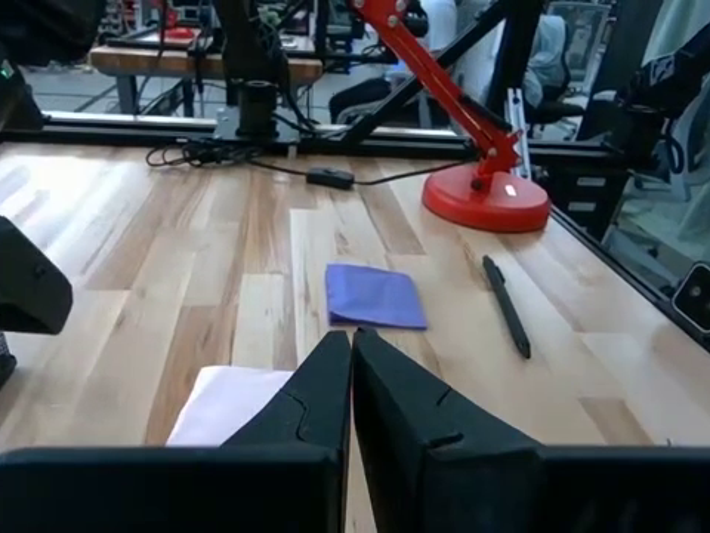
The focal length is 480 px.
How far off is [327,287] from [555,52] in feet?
10.98

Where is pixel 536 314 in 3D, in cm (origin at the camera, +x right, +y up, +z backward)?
(14.8, -4.0, -40.9)

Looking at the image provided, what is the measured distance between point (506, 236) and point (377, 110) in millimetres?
285

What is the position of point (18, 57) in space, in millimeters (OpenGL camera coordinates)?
(-150, 93, -200)

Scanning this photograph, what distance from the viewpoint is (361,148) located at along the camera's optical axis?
28.67 inches

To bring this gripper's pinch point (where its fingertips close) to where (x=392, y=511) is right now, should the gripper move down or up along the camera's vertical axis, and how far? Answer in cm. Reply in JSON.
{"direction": "down", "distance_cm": 1.8}

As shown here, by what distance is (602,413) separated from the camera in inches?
12.45

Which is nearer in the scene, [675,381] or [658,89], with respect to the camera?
[675,381]

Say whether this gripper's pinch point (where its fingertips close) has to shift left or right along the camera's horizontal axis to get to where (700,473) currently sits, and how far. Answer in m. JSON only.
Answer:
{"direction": "right", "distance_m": 0.026}

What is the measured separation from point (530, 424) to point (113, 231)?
1.313ft

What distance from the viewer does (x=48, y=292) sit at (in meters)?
0.19

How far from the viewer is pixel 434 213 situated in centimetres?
56.7

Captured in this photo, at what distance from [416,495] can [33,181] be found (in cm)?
63.3

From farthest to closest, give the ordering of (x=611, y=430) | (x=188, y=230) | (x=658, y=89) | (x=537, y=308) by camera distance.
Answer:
(x=658, y=89) → (x=188, y=230) → (x=537, y=308) → (x=611, y=430)

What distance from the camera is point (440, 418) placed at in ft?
0.22

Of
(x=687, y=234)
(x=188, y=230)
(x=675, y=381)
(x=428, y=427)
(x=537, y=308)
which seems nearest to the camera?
(x=428, y=427)

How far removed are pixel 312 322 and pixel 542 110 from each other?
3220 mm

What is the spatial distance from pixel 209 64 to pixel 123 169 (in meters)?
1.15

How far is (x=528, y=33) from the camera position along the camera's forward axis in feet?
2.35

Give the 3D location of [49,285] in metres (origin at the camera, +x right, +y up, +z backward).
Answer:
(-0.130, -0.008, -0.192)

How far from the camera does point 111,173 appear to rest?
583mm

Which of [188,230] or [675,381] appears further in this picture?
[188,230]

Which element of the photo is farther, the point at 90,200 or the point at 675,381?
the point at 90,200

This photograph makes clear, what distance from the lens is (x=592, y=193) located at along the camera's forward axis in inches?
32.33

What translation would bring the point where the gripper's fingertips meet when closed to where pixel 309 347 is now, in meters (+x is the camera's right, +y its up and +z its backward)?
(-0.033, -0.038, -0.230)

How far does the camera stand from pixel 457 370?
0.34 m

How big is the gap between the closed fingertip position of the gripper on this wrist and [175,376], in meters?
0.23
